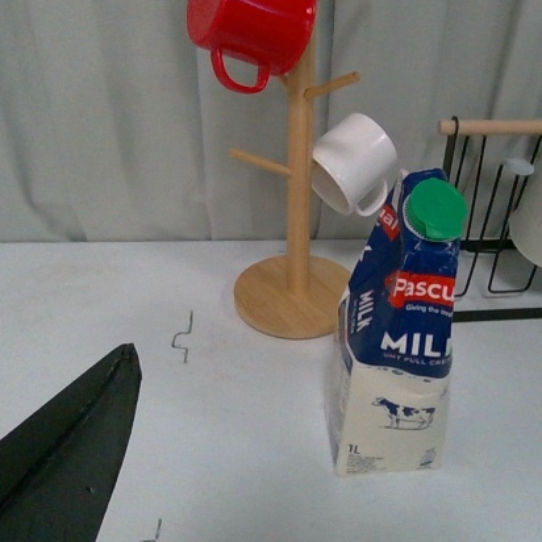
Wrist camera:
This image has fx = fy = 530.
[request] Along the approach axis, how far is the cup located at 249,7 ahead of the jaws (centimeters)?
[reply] 29.0 centimeters
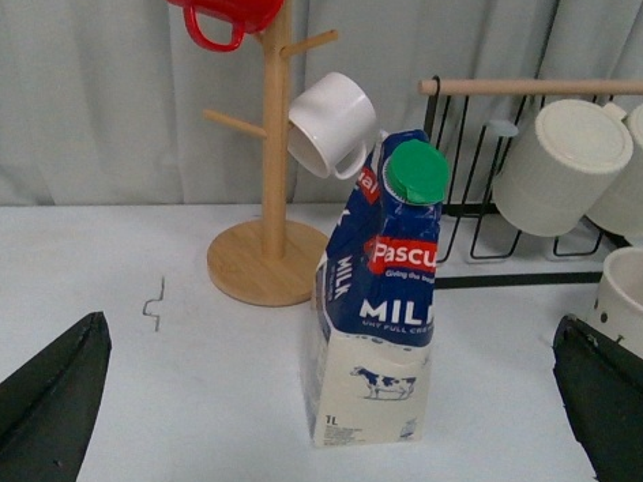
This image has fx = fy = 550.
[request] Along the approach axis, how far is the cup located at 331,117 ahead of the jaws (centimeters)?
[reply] 35.0 centimeters
